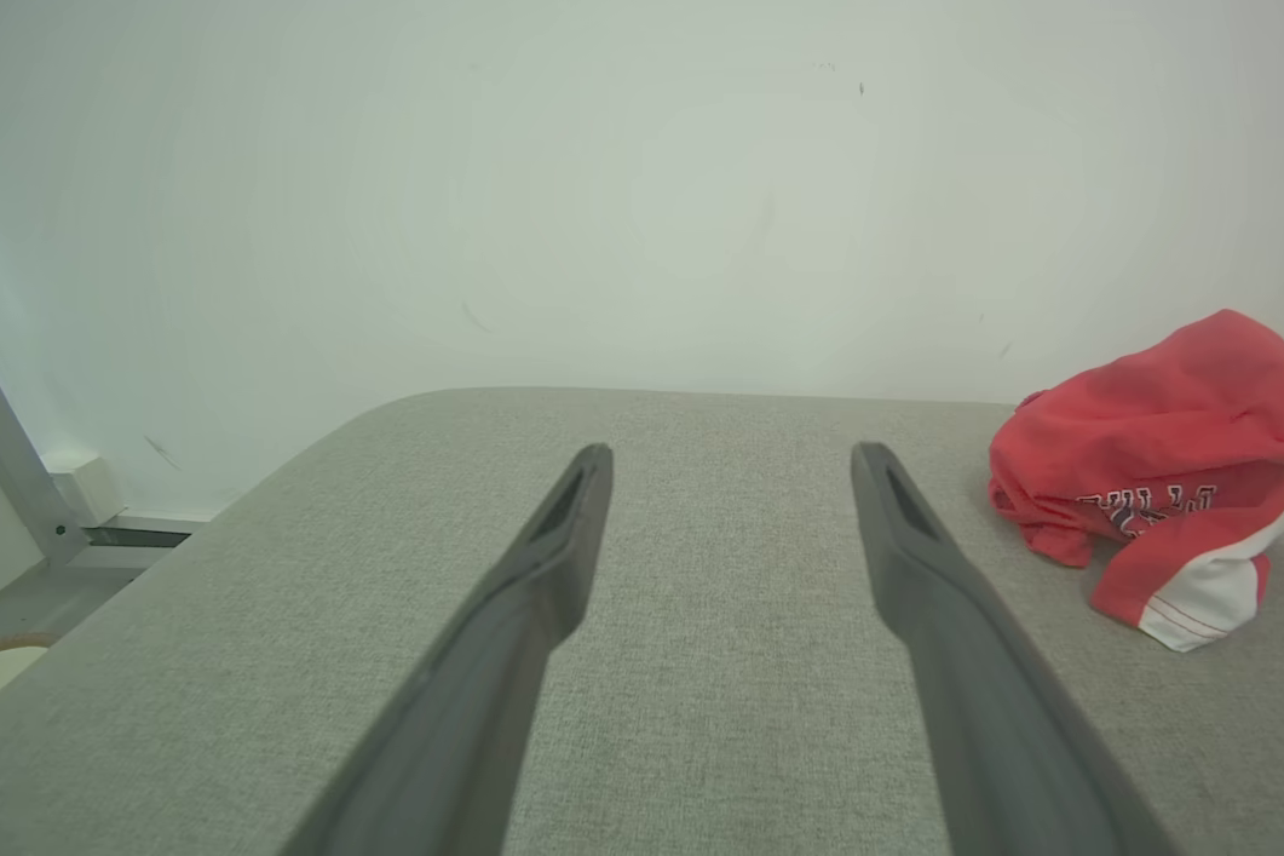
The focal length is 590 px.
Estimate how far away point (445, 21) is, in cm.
52.7
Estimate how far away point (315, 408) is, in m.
0.70
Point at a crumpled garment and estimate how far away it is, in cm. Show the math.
Location: (1172, 396)
Opposite edges: (1098, 367), (1266, 578)
Size in the image = √((1266 - 1098)² + (578 - 367)²) = 270 px
Physical size ≈ 11.7 cm
Distance = focal length × physical size / size in the image = 590 × 11.7 / 270 = 25.6 cm
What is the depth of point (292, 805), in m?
0.20
